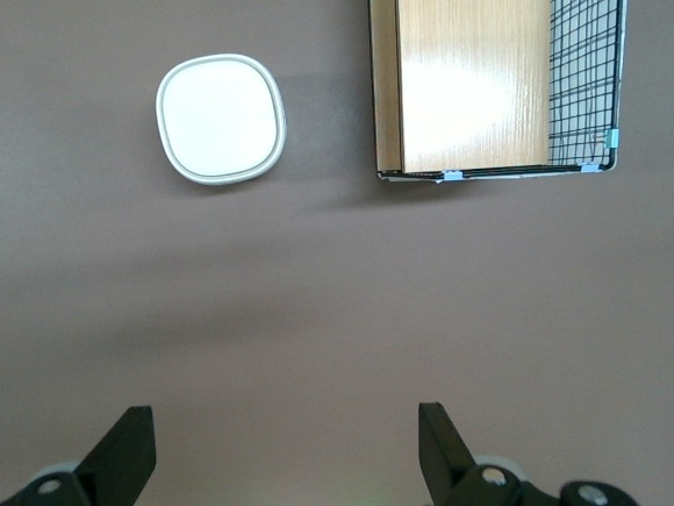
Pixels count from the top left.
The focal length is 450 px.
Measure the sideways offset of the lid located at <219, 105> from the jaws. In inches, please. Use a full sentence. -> Seen from the wrist camera, the lid located at <219, 105> is offset from the fingertips by 3.8 inches to the left.
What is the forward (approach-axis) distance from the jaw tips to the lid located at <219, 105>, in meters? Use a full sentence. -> Along the tool axis, the lid located at <219, 105> sits beyond the tool tip by 0.335 meters.
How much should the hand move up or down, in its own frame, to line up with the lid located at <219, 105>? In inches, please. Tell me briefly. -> Move the gripper 6.3 inches up.
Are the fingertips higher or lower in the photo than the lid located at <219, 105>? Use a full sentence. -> In the photo, the fingertips appear lower than the lid located at <219, 105>.
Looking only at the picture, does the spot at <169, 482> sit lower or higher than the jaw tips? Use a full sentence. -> In the picture, the spot at <169, 482> appears lower than the jaw tips.
